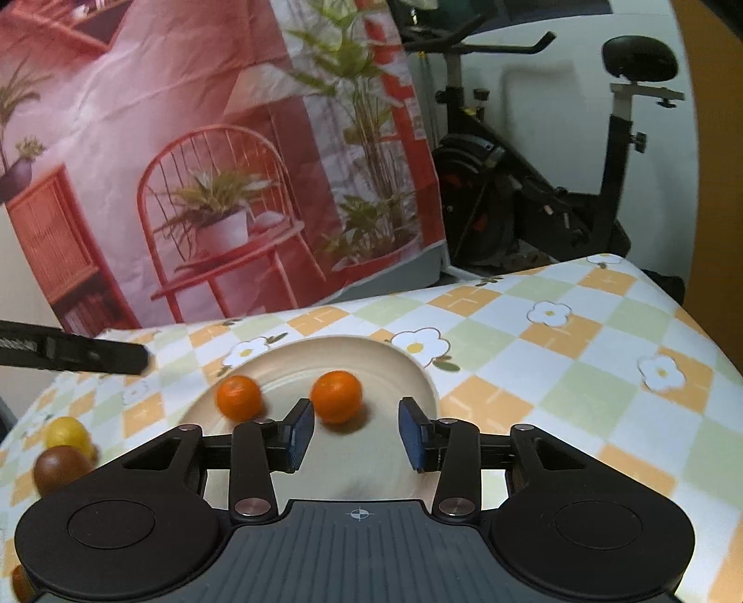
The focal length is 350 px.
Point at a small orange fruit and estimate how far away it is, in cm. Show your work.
Position in the image: (336, 392)
Edge pixels: (328, 372), (347, 420)
Size in pixels = √((347 - 328)² + (420 - 372)²) = 52 px
Actual size ≈ 3.5 cm
Depth = focal length × actual size / size in pixels = 350 × 3.5 / 52 = 23.6 cm
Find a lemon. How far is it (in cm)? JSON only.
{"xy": [65, 430], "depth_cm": 23.5}
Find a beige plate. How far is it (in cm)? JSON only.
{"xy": [357, 461], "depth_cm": 20.0}
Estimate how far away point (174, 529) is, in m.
0.05
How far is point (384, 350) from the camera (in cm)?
25.2
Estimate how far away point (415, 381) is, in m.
0.22
